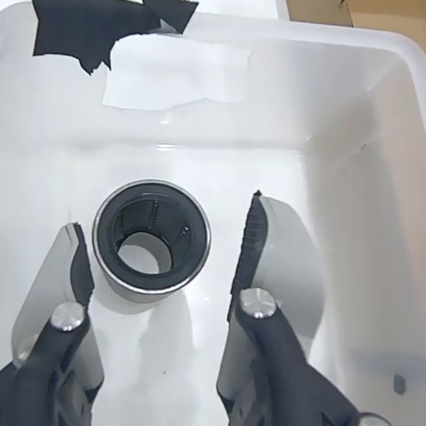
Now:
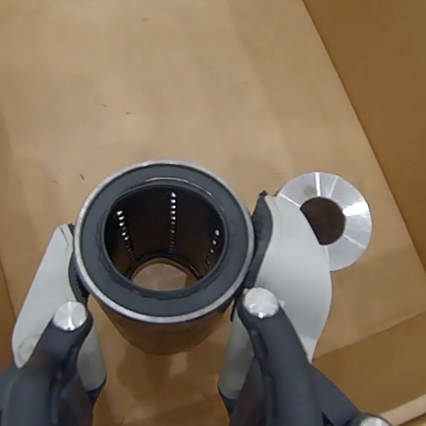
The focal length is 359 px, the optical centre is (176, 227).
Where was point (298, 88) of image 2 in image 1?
out of view
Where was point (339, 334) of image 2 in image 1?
out of view
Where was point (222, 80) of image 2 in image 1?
out of view
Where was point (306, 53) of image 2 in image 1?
out of view
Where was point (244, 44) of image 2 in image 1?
out of view
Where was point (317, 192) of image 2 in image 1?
out of view
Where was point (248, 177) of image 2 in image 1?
out of view
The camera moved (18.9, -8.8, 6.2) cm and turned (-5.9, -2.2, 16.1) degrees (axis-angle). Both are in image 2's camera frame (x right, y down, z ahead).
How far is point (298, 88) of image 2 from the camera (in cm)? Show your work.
In image 1: out of view, so can't triangulate
Depth ≈ 19.4 cm
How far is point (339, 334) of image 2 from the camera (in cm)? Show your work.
In image 1: out of view, so can't triangulate
Depth ≈ 17.2 cm
